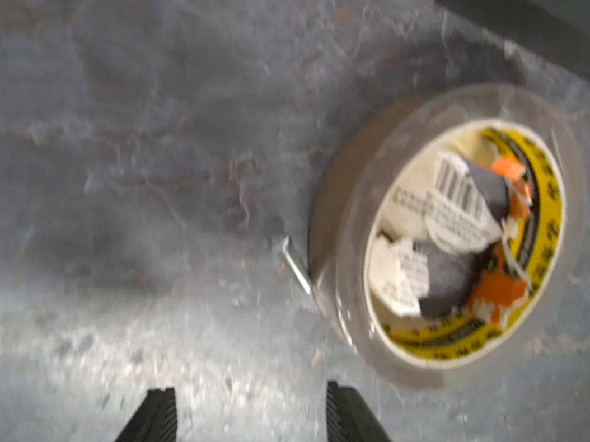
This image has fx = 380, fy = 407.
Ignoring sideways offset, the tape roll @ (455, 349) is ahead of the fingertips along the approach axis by 3.8 centimetres.
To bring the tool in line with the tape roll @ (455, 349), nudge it right.
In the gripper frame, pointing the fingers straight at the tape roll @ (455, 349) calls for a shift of 7.7 centimetres to the right and 2.0 centimetres down.
